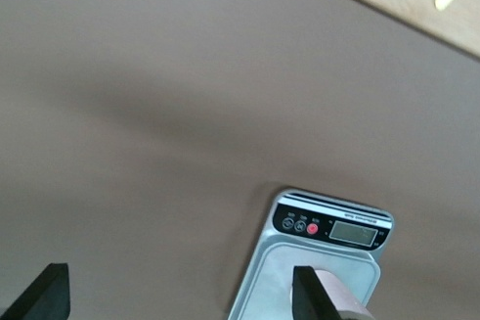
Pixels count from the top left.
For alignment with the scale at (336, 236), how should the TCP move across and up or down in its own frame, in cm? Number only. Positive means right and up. [15.3, -7.6]
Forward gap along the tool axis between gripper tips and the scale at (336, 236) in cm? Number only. 24.5
